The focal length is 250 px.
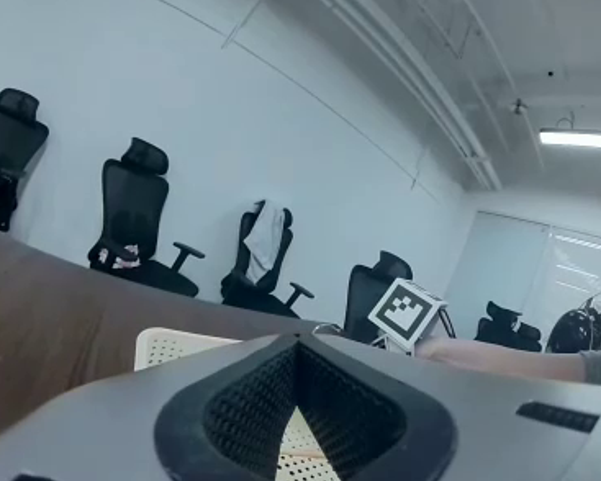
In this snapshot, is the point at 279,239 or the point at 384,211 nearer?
the point at 279,239

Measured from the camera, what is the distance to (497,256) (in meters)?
2.914

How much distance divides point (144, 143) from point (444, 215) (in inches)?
145.35

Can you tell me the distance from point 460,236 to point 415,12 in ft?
9.985

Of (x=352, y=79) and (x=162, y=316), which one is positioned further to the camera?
(x=352, y=79)

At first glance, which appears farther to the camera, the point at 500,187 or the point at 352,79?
the point at 500,187

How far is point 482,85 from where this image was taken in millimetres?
2464

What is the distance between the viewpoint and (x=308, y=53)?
180.2 cm

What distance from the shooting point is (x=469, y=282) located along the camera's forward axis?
3.144 meters

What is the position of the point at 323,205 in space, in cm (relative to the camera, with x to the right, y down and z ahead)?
(21.1, -32.0, 224.1)

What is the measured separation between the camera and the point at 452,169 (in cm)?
324.0

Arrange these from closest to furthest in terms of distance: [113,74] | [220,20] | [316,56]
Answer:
[113,74]
[220,20]
[316,56]

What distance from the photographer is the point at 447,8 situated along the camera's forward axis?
1.699 m

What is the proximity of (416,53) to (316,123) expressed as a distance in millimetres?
1053

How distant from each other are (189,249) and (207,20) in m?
1.704

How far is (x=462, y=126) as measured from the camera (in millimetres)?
2183

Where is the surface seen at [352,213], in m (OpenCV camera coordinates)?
(0.523, -0.264, 2.433)

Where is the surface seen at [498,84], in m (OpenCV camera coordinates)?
(2.538, -1.894, 2.292)

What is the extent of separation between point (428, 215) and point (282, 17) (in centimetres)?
284.2

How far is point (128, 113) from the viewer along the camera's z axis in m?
1.321

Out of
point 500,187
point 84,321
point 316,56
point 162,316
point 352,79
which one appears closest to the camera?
point 84,321

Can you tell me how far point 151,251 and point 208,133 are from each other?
931 millimetres

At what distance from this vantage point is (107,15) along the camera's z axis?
1.011 meters
